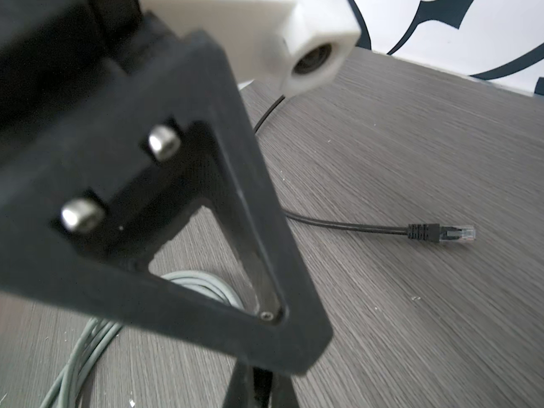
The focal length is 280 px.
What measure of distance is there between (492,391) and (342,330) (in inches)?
3.50

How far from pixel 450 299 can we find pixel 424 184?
0.346 ft

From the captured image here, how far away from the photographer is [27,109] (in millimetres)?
54

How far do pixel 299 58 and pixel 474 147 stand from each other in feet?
0.772

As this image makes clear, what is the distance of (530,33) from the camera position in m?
0.287

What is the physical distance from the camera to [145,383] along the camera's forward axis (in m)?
0.237

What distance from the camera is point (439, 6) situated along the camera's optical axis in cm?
35.9

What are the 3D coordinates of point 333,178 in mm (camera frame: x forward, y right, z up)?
(307, 67, 25)

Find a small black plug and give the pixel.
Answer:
[261, 387]

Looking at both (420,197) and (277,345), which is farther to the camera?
(420,197)

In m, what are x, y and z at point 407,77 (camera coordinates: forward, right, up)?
(0.371, 0.177, 0.153)

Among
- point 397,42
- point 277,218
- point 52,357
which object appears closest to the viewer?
point 277,218

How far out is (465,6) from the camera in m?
0.331

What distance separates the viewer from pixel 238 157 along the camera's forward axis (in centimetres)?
6.7

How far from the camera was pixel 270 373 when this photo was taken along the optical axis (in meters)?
0.083

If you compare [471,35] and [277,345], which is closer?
[277,345]

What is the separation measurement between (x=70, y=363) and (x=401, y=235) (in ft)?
1.039

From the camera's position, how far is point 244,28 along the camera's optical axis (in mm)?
101
